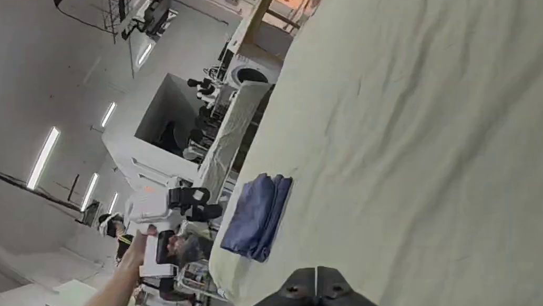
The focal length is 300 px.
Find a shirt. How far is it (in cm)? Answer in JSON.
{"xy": [256, 216], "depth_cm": 53.4}
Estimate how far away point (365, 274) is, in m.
0.25
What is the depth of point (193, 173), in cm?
639.8
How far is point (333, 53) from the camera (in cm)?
68.2
